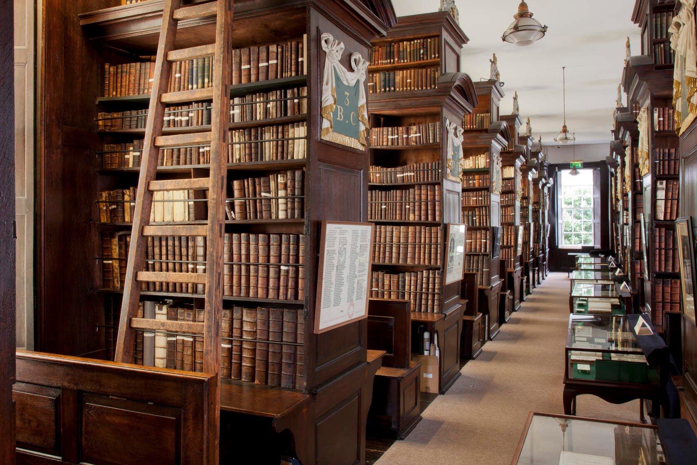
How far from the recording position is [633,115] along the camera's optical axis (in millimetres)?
7108

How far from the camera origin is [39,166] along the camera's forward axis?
11.0ft

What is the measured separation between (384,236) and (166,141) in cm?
336

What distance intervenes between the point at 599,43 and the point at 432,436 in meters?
7.73

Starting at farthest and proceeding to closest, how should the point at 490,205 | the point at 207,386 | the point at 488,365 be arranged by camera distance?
1. the point at 490,205
2. the point at 488,365
3. the point at 207,386

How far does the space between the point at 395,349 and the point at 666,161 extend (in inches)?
131

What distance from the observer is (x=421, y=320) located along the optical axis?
540 centimetres

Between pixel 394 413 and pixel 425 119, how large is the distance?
3.22 m

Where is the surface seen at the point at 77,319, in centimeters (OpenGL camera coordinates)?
(-180, -58, -360)

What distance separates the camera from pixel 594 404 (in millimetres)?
5407

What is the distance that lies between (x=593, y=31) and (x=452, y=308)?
5545 millimetres

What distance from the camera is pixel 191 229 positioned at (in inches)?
106

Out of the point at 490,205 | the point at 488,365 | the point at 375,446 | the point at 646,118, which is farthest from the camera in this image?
the point at 490,205

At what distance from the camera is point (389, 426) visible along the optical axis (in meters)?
4.42

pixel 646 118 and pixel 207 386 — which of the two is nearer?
pixel 207 386

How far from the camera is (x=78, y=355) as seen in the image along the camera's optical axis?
3673mm

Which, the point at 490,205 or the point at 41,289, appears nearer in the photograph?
the point at 41,289

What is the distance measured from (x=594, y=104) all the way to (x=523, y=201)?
3179 mm

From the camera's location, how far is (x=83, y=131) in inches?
141

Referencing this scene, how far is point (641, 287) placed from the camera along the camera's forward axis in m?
6.76

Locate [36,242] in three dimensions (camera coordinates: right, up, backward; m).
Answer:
(-1.95, -0.06, -3.38)

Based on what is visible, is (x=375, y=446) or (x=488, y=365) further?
(x=488, y=365)

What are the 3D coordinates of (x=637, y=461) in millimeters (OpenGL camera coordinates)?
(1179, -936, -2221)
